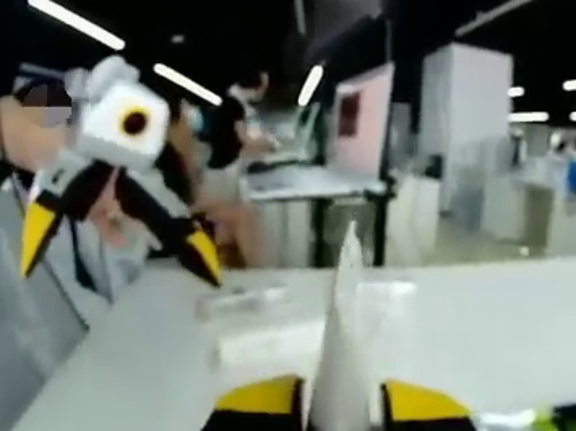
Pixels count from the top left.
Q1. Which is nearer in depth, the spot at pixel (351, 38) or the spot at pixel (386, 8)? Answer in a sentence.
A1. When the spot at pixel (351, 38) and the spot at pixel (386, 8) are compared by distance to the camera, the closer is the spot at pixel (386, 8).

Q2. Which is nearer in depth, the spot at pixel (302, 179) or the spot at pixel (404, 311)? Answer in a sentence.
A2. When the spot at pixel (302, 179) and the spot at pixel (404, 311) are compared by distance to the camera, the closer is the spot at pixel (404, 311).

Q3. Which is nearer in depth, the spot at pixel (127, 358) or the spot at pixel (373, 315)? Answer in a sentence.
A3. When the spot at pixel (127, 358) and the spot at pixel (373, 315) are compared by distance to the camera, the closer is the spot at pixel (127, 358).

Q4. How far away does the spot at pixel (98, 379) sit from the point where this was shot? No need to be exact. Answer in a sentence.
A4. The depth at the spot at pixel (98, 379) is 276 mm.

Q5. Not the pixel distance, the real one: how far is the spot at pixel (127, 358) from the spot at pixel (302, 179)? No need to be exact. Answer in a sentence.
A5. The distance separating the spot at pixel (127, 358) and the spot at pixel (302, 179) is roughly 569 mm.

